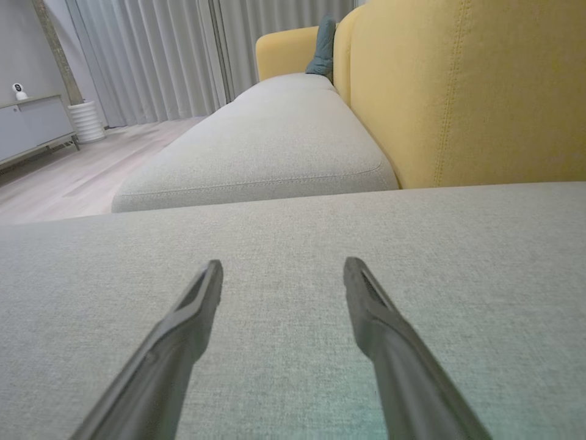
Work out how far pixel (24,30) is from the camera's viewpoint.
The depth of pixel (24,30) is 265 centimeters.
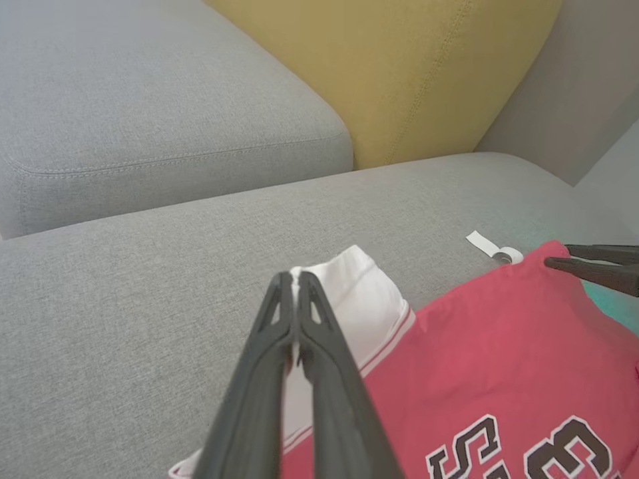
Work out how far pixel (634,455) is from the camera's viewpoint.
The depth of pixel (634,455) is 24 centimeters.
